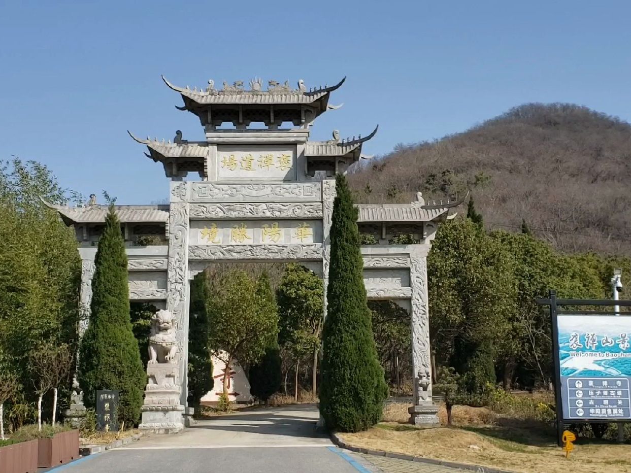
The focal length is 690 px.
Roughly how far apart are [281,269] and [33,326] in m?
21.1

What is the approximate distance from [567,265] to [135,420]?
17473 mm

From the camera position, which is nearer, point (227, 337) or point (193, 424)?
point (193, 424)

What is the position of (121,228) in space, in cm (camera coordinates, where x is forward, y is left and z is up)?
(1597, 448, 19)

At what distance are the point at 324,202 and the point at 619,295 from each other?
1424 cm

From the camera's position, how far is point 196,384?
67.2 ft

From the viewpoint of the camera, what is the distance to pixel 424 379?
1473 centimetres

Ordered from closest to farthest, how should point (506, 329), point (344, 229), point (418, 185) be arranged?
point (344, 229), point (506, 329), point (418, 185)

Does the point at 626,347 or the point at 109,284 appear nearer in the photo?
the point at 626,347

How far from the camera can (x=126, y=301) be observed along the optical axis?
573 inches

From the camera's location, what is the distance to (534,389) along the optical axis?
2760cm

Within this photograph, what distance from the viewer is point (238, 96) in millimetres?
16398

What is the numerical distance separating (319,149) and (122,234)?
501 centimetres

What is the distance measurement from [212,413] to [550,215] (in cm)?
4929

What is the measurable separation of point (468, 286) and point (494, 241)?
2.01m

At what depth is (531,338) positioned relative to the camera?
2199cm

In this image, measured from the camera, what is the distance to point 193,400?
20.8m

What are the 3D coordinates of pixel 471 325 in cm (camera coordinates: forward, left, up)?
(2051, -468, -268)

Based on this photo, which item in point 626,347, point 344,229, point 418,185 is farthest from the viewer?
point 418,185

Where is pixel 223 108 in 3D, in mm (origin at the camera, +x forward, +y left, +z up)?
(16455, 2204, 3049)

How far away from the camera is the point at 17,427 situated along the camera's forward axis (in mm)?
14136

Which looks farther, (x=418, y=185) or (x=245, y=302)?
(x=418, y=185)

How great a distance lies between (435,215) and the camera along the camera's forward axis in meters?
15.4
